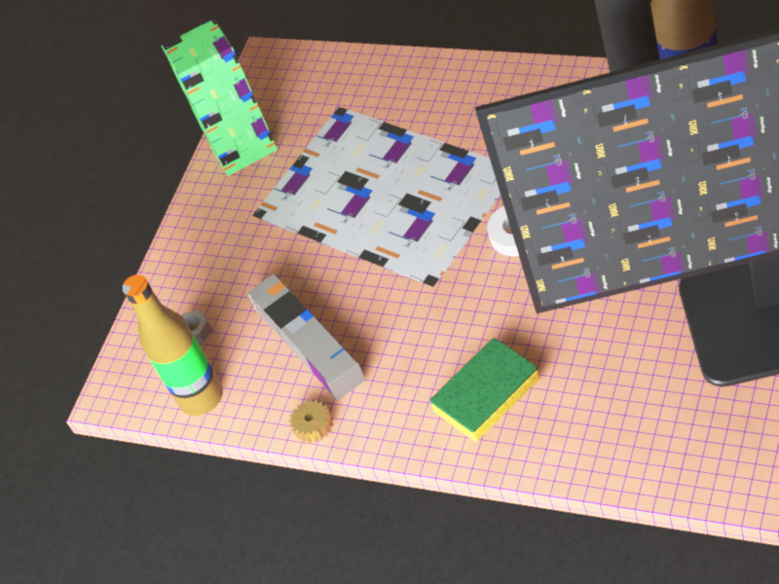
- Tell me the distance from the viewpoint to the spot at (x=772, y=343).
- Maybe 2.00 m.
- Find the distance between the bottle located at (x=173, y=350) and the camera.
- Maybe 2.05 m.
- In this picture, how far from the camera is the box located at (x=220, y=96)?
- Roughly 2.29 m from the viewpoint.
- What's the distance to the sponge located at (x=485, y=388) from the camera position?
- That's 2.04 m.
- Find the depth of the spot at (x=194, y=127).
- Estimated at 3.35 m.
- What depth would a depth sensor at the camera report for the spot at (x=609, y=29)?
- Close to 1.89 m.
